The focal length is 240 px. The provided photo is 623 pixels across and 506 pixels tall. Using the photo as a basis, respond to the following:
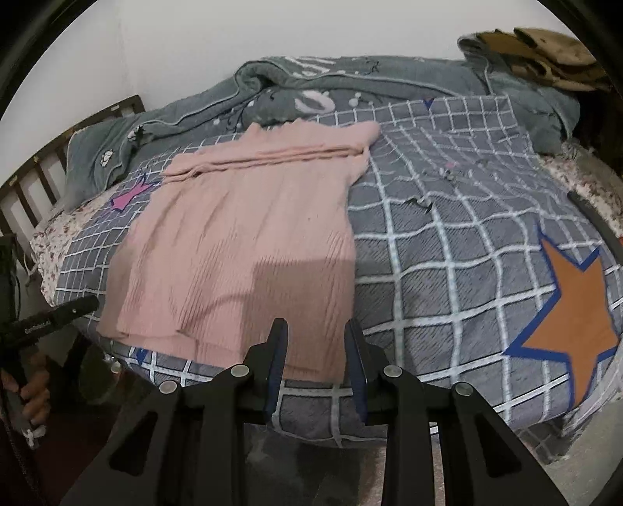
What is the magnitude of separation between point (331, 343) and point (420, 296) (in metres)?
0.068

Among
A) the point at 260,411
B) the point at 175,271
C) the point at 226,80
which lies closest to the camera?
the point at 260,411

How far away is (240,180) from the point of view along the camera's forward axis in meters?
0.289

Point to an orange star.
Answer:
(568, 315)

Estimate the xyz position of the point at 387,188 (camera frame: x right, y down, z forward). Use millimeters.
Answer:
(70, -76, 225)

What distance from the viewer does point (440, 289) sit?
149 mm

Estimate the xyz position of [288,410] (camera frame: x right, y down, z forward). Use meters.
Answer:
(-0.019, 0.096, 0.137)

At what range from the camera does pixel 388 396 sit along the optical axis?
6.9 centimetres

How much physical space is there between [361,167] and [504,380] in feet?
0.870

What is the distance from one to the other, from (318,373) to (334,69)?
672mm

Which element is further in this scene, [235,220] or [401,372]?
[235,220]

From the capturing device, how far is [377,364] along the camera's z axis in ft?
0.271

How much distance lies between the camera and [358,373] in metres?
0.082

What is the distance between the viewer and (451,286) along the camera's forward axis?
0.485 feet

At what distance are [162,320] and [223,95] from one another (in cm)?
63.4

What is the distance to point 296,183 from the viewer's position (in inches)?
9.52

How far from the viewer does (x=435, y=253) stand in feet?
0.536

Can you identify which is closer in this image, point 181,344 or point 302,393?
point 302,393
